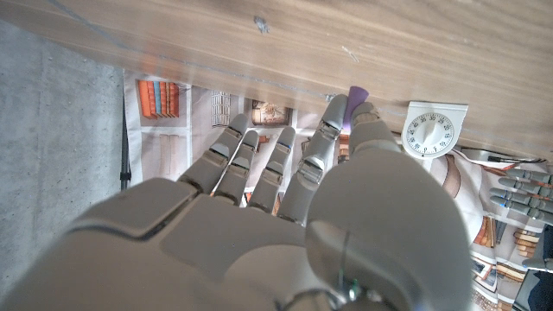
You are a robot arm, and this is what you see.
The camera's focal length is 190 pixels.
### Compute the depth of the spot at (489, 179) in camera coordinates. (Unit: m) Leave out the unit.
0.727

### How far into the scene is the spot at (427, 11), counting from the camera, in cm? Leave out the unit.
13.6

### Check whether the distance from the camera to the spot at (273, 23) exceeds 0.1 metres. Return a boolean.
True

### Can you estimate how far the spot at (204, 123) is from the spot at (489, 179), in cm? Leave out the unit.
107.4

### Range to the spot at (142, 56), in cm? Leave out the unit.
41.1

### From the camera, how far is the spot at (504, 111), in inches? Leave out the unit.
11.7

